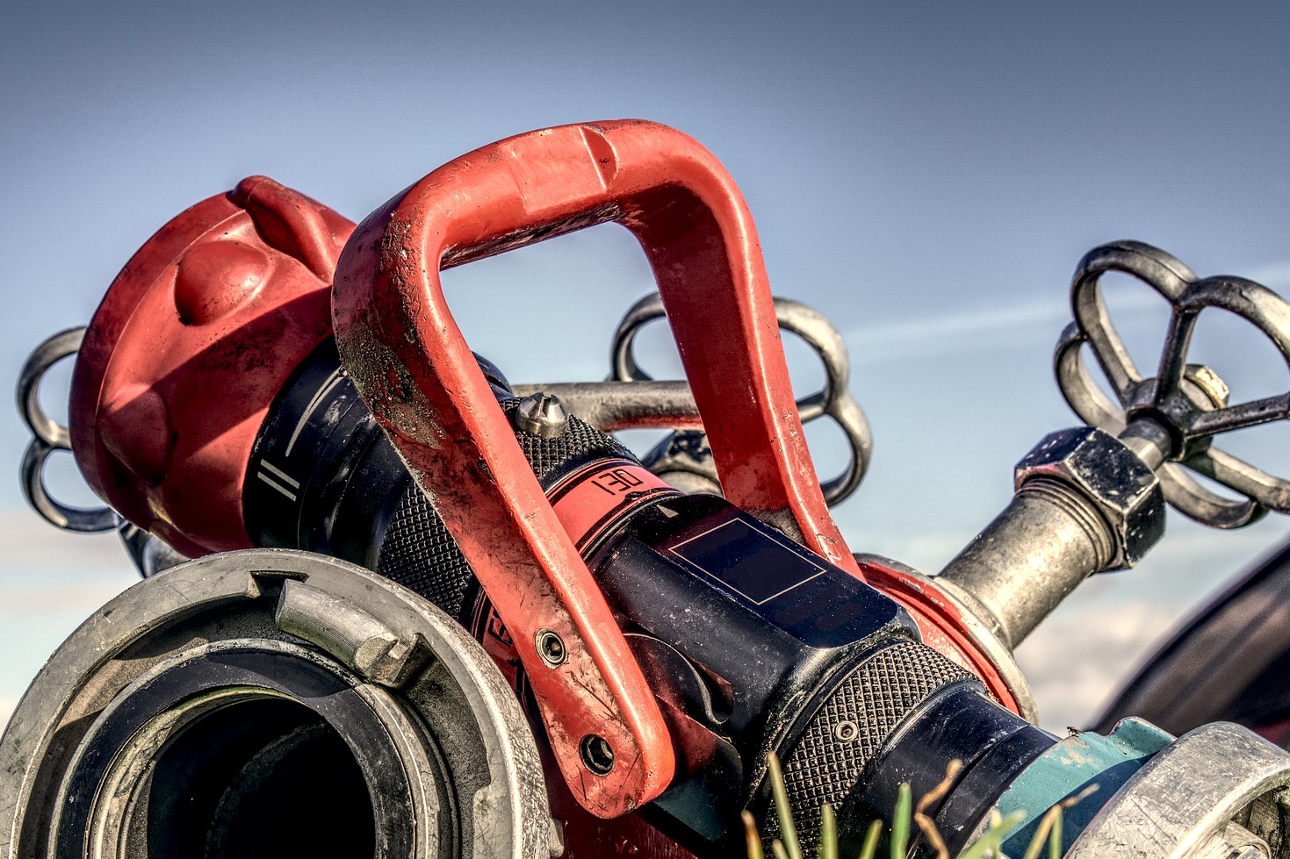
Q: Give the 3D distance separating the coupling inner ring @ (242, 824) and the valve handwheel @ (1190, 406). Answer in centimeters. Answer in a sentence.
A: Taking depth into account, the coupling inner ring @ (242, 824) and the valve handwheel @ (1190, 406) are 28.6 centimeters apart.
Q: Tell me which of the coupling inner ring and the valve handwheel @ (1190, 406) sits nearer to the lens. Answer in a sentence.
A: Of the coupling inner ring and the valve handwheel @ (1190, 406), the lower depth value goes to the coupling inner ring.
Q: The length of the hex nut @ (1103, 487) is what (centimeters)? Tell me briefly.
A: At its longest, the hex nut @ (1103, 487) measures roughly 4.3 centimeters.
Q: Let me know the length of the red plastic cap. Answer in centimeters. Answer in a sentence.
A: Measured along its longest side, the red plastic cap is about 8.9 centimeters.
